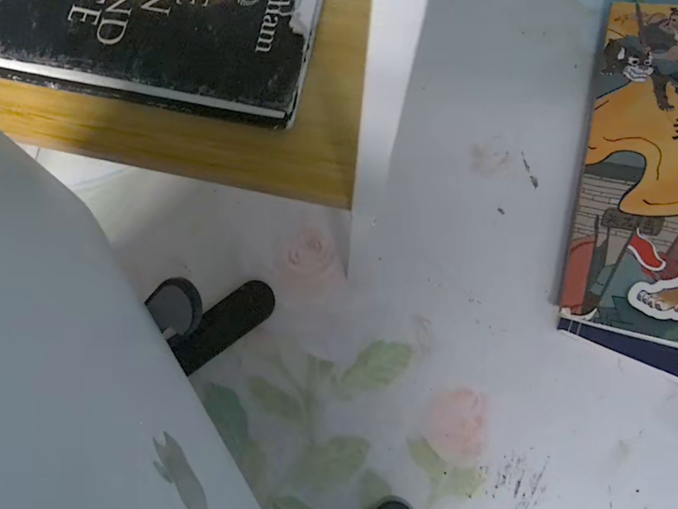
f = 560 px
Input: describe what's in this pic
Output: A worn black book sits on a wooden surface at the top left, with colourful illustrated books at the right edge, a faded floral surface below, and a pale smooth panel and a dark rounded object at the lower left.
Input: Estimate the extra distance from the camera to the spot at (503, 439) compared with the spot at (242, 4). I need it in millimeters.
Output: The spot at (503, 439) sits 143 mm further back.
Input: Tell me how far into the scene the spot at (231, 316) sits, measured from the camera. I need it in millimeters.
Output: The spot at (231, 316) sits about 414 mm away.
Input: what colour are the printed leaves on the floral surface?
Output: The leaves are a faded green.
Input: Of the spot at (471, 433) and the spot at (168, 45), which is a longer way from the camera?
Output: The spot at (471, 433) is deeper.
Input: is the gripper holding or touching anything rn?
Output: Nothing that I can see
Input: how far apart the spot at (231, 316) and the spot at (503, 439)
I need it in millimeters.
Output: I get 203 mm.
